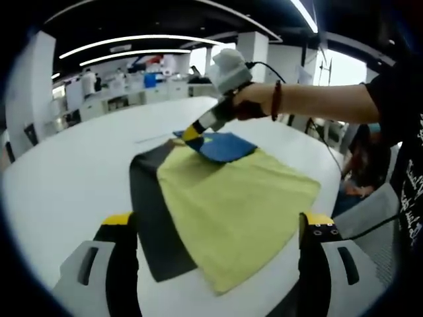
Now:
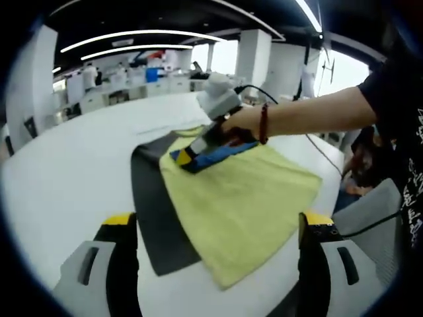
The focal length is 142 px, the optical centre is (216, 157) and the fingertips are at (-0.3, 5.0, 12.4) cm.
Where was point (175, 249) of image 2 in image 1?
[172, 257]
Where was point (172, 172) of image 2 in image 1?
[170, 182]
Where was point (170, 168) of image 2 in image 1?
[168, 178]
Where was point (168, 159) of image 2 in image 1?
[165, 169]
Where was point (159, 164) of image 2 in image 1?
[157, 175]
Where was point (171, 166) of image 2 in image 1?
[168, 175]
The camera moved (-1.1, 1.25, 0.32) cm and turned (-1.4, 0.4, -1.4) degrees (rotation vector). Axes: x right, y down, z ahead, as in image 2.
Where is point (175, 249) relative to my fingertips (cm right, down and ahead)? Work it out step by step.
Match in image 1: (172, 257)
Lens distortion: too large to triangulate
Depth by eye ≈ 16.9 cm
Right of the camera ≈ -6.1 cm
Down from the camera ≈ 13.5 cm
From the fingertips = (right, down, depth) - fingertips = (-6.1, 13.5, 16.9) - (-0.3, 5.0, 12.4) = (-5.8, 8.5, 4.5) cm
Between the fingers? no
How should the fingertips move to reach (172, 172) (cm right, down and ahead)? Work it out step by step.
Match in image 1: (170, 182)
Lens distortion: small
With the camera's turn undone = (170, 182) rotated by (1.4, -0.4, 1.4) degrees = (169, 177)
Parallax in y = 177 - 172 = 5 px, too small to triangulate
Depth by eye ≈ 29.2 cm
Right of the camera ≈ -9.4 cm
Down from the camera ≈ 3.3 cm
From the fingertips = (right, down, depth) - fingertips = (-9.4, 3.3, 29.2) - (-0.3, 5.0, 12.4) = (-9.1, -1.7, 16.8) cm
Between the fingers? no
